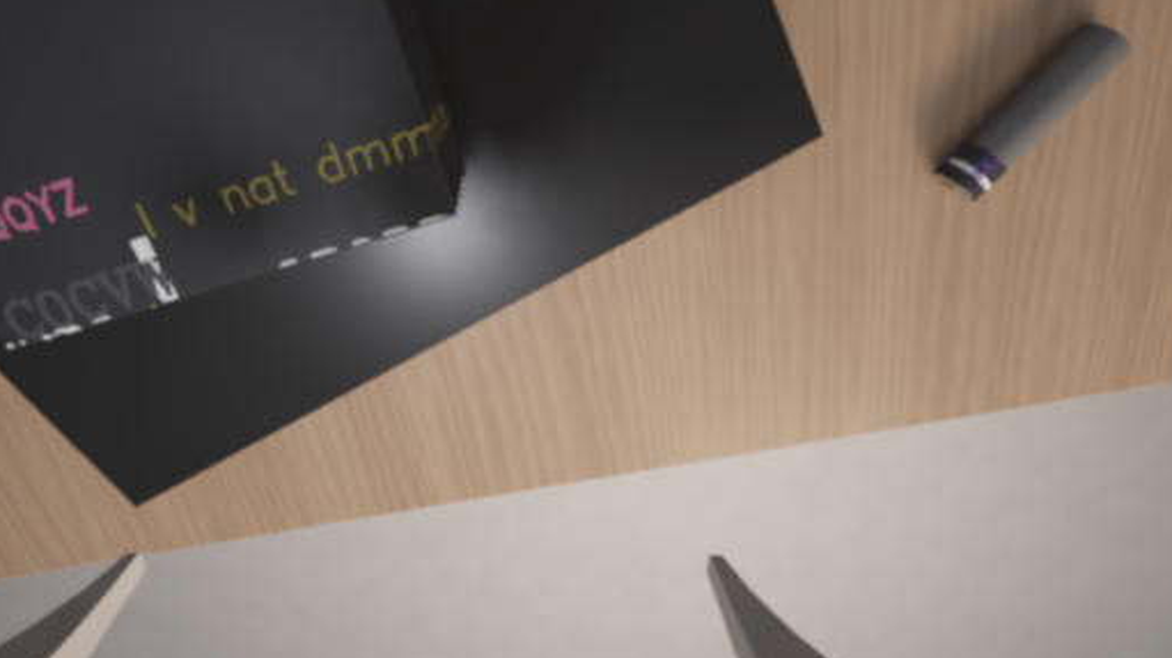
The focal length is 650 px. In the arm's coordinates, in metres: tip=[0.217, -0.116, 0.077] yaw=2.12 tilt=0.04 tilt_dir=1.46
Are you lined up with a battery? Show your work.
Battery: at (1033, 111)
Where the gripper would land: (461, 266)
Gap right in the image ≈ 0.205 m
Gap up in the image ≈ 0.059 m
Image right, in the arm's axes = (cos(yaw), sin(yaw)) = (cos(2.12), sin(2.12)) = (-0.522, 0.853)
Image up, in the arm's axes = (-sin(yaw), cos(yaw)) = (-0.853, -0.522)
Move = gap right * image right + gap up * image up = 0.205 * (-0.522, 0.853) + 0.059 * (-0.853, -0.522) = (-0.157, 0.144) m
Goal = tip + move = (0.217, -0.116) + (-0.157, 0.144) = (0.060, 0.028) m
Distance to move = sqrt((-0.157)^2 + 0.144^2) = 0.213 m
Lined up (within 0.02 m)? 0.213 >= 0.02, so no
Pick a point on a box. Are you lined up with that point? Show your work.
Box: at (154, 88)
Where the gripper would land: (461, 266)
Gap right in the image ≈ -0.074 m
Gap up in the image ≈ 0.075 m
Image right, in the arm's axes = (cos(yaw), sin(yaw)) = (cos(2.12), sin(2.12)) = (-0.522, 0.853)
Image up, in the arm's axes = (-sin(yaw), cos(yaw)) = (-0.853, -0.522)
Move = gap right * image right + gap up * image up = -0.074 * (-0.522, 0.853) + 0.075 * (-0.853, -0.522) = (-0.025, -0.102) m
Goal = tip + move = (0.217, -0.116) + (-0.025, -0.102) = (0.192, -0.218) m
Distance to move = sqrt((-0.025)^2 + (-0.102)^2) = 0.105 m
Lined up (within 0.02 m)? 0.105 >= 0.02, so no
